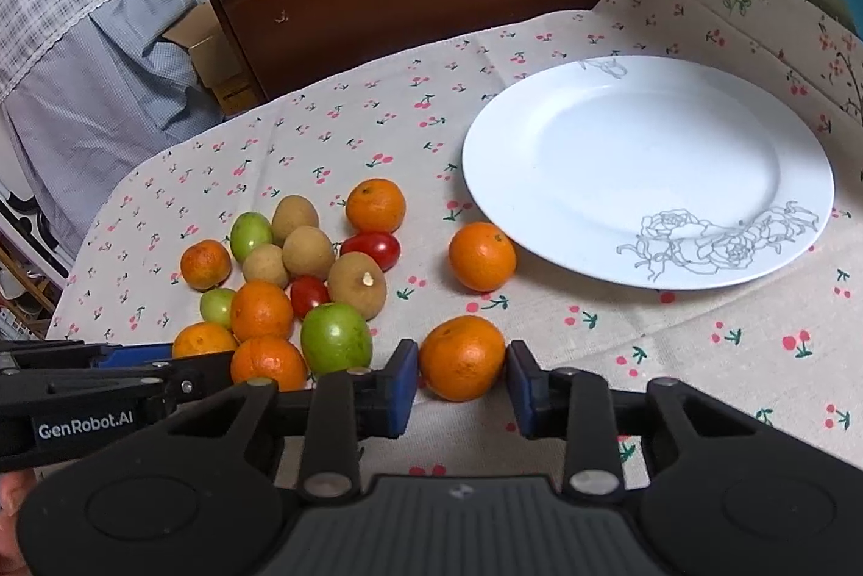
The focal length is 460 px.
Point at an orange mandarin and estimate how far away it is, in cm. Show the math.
Location: (462, 357)
Endpoints: (462, 315), (462, 402)
Apparent size = 402 − 315 = 87 px
Real size ≈ 3.1 cm
Depth = focal length × real size / apparent size = 460 × 3.1 / 87 = 16.4 cm
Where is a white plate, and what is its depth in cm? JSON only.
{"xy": [625, 140], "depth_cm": 24.4}
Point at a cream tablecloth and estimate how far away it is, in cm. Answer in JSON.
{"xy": [771, 353], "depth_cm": 14.3}
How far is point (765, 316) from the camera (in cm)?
15.4
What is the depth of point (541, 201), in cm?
21.8
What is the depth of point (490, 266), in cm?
18.9
